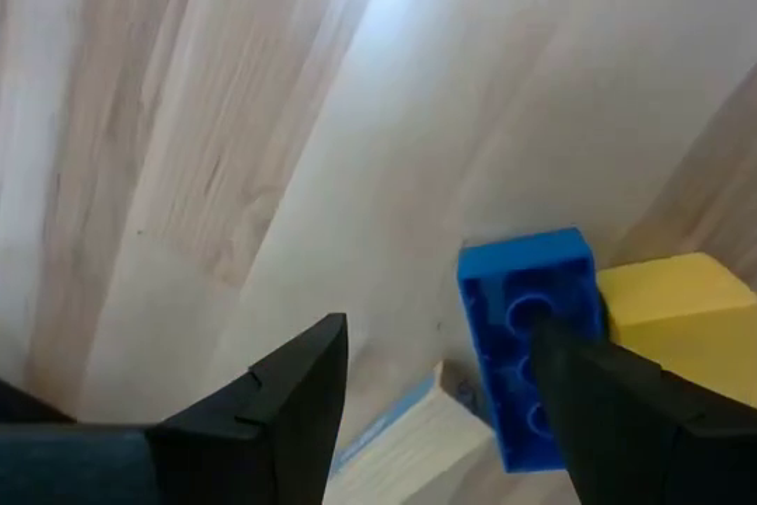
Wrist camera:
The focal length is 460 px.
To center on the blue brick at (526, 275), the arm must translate right.
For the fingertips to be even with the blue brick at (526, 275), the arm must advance 0.6 cm.
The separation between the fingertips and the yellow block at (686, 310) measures 5.5 cm.
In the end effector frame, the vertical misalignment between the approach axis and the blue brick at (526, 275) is 1.3 cm up.
